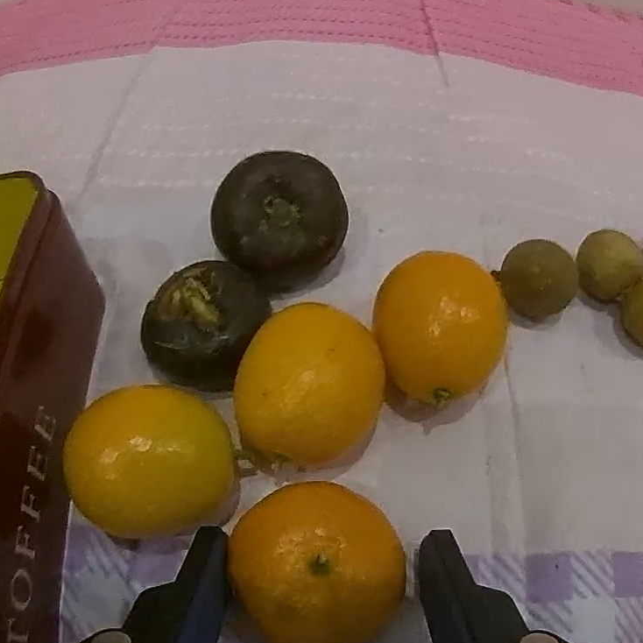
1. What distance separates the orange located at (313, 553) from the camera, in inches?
Approx. 3.7 inches.
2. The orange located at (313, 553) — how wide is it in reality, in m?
Approx. 0.032 metres.
